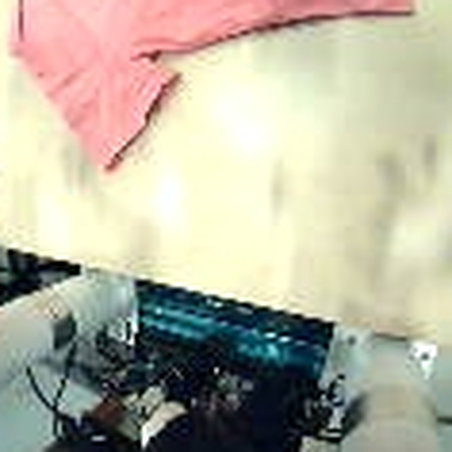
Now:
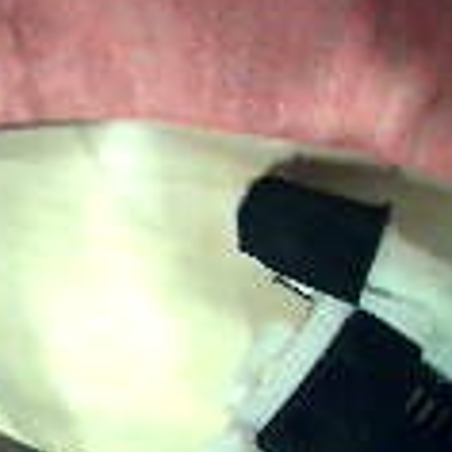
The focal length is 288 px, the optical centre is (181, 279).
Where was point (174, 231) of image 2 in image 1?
[341, 106]
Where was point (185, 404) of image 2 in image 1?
[349, 179]
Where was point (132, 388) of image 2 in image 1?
[327, 176]
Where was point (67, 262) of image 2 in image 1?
[310, 120]
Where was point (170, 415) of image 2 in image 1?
[343, 191]
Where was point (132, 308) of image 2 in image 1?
[330, 132]
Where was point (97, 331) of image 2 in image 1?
[317, 146]
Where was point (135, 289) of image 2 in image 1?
[331, 125]
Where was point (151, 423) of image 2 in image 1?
[333, 203]
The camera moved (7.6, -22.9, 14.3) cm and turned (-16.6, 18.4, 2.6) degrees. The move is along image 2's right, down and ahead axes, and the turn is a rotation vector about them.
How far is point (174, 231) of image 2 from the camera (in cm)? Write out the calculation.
Same point in image 1: (341, 106)
Lens distortion: too large to triangulate
Estimated depth ≈ 6.7 cm
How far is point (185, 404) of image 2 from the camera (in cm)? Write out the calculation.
Same point in image 1: (349, 179)
Lens distortion: too large to triangulate
Estimated depth ≈ 10.9 cm
